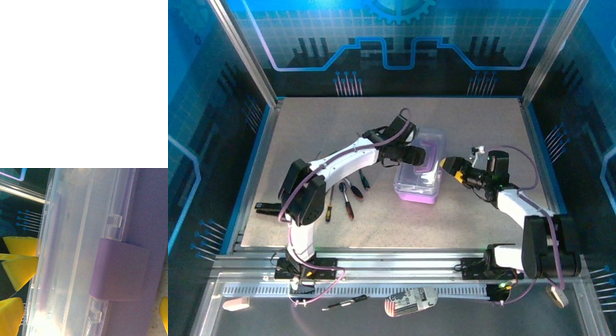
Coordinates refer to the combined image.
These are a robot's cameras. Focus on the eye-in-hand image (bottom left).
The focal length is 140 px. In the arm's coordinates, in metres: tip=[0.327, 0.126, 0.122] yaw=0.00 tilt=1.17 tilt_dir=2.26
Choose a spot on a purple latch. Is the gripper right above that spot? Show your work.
Purple latch: pixel (120, 269)
Where the gripper would land: (111, 303)
Gap right in the picture ≈ 0.010 m
Gap up in the picture ≈ 0.024 m
Picture right, in the arm's axes = (cos(yaw), sin(yaw)) = (cos(0.00), sin(0.00)) = (1.000, 0.000)
Picture up, in the arm's axes = (-sin(yaw), cos(yaw)) = (0.000, 1.000)
Move = gap right × picture right + gap up × picture up = 0.010 × (1.000, 0.000) + 0.024 × (0.000, 1.000) = (0.010, 0.024) m
Goal = tip + move = (0.327, 0.126) + (0.010, 0.024) = (0.337, 0.150) m
Distance to move = √(0.010² + 0.024²) = 0.026 m
Lined up (within 0.02 m)? 0.026 ≥ 0.02, so no
